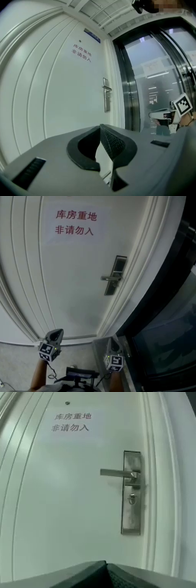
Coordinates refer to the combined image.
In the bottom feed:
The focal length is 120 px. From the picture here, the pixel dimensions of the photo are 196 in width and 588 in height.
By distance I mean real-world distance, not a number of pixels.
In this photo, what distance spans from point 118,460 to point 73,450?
199mm

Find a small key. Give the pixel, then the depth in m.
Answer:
[131,499], 0.446 m

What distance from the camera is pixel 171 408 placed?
1.787ft

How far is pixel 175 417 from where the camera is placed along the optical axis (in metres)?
0.526

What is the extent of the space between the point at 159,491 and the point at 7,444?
76.9 centimetres

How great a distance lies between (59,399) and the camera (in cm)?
64.1

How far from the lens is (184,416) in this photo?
53.0 cm

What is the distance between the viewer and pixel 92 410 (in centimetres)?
59.5

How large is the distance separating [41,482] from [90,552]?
341mm

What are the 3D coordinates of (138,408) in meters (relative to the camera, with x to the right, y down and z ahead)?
(0.209, -0.450, 0.588)

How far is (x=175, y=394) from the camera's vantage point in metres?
0.587

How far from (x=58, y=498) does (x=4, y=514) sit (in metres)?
0.267

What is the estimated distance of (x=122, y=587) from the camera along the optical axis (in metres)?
0.071

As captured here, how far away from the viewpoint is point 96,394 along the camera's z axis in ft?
2.080

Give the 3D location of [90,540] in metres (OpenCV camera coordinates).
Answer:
(-0.030, 0.182, 0.425)

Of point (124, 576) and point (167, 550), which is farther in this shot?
point (167, 550)

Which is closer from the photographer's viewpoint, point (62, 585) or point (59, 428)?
point (62, 585)

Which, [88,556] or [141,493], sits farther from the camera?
[141,493]
